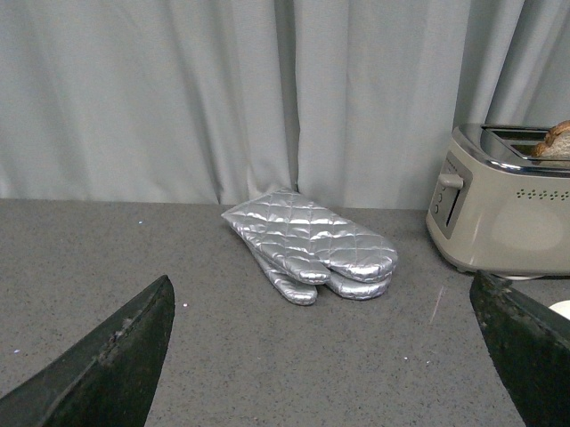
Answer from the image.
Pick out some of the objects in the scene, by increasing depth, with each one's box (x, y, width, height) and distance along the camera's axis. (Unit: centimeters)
1. beige toaster: [427, 124, 143, 153], 46.0 cm
2. bread slice: [532, 120, 38, 37], 46.5 cm
3. silver oven mitt: [248, 246, 69, 59], 47.1 cm
4. silver oven mitt: [326, 272, 66, 29], 48.2 cm
5. silver oven mitt: [222, 189, 175, 96], 55.4 cm

